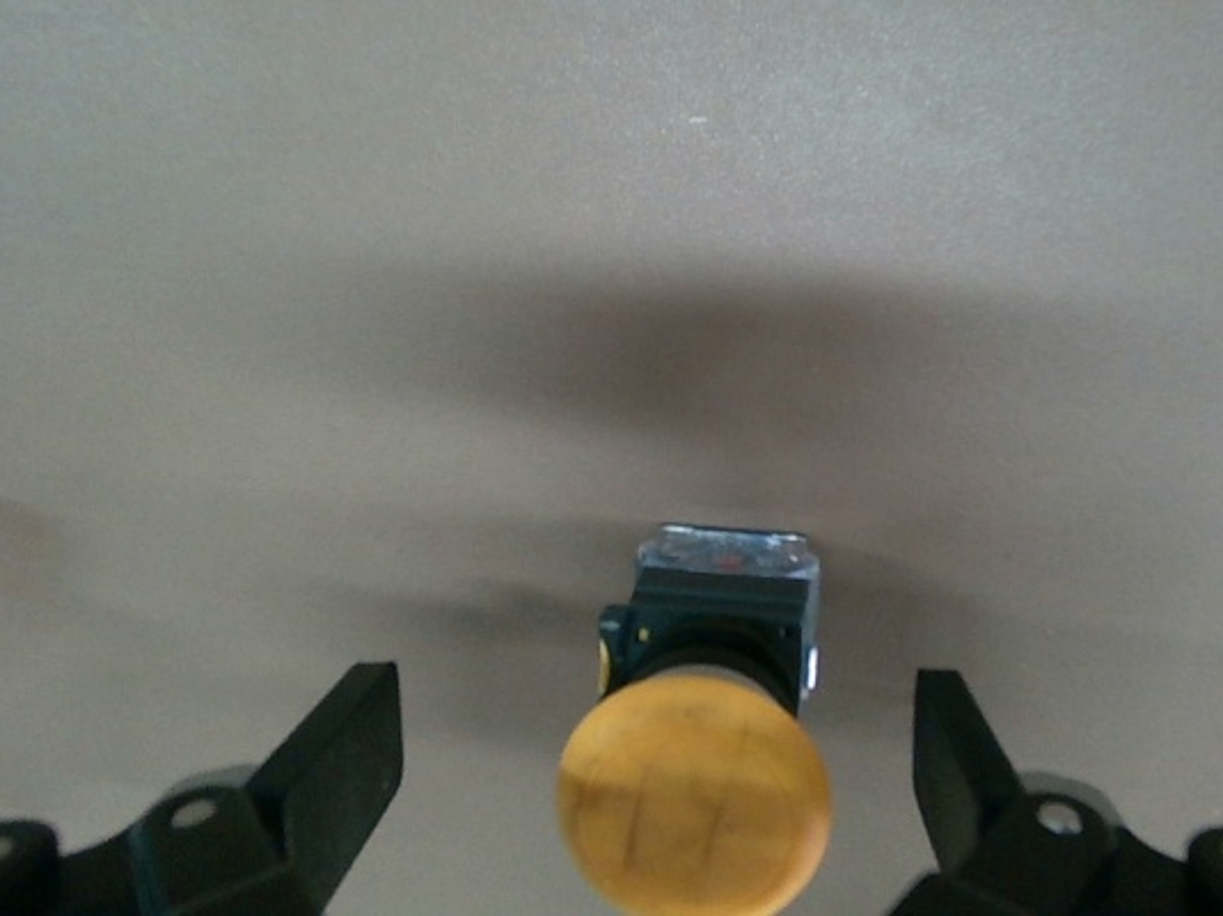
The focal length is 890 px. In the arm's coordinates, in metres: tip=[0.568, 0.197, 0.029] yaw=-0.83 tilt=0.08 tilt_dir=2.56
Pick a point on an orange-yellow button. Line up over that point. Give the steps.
Orange-yellow button: pixel (690, 802)
Spot straight below the gripper: (666, 692)
Error right in the picture ≈ 0.009 m
Error up in the picture ≈ 0.007 m (as if seen from straight overhead; perspective puts the point's pixel below the landing spot)
Picture right, in the arm's axes = (cos(yaw), sin(yaw)) = (cos(-0.83), sin(-0.83)) = (0.675, -0.738)
Picture up, in the arm's axes = (-sin(yaw), cos(yaw)) = (0.738, 0.675)
Move = error right * picture right + error up * picture up = 0.009 * (0.675, -0.738) + 0.007 * (0.738, 0.675) = (0.011, -0.002) m
Goal = tip + move = (0.568, 0.197) + (0.011, -0.002) = (0.579, 0.195) m
Length of the move = sqrt(0.011^2 + (-0.002)^2) = 0.011 m
Lined up before moving (within 0.02 m)? 0.011 < 0.02, so yes
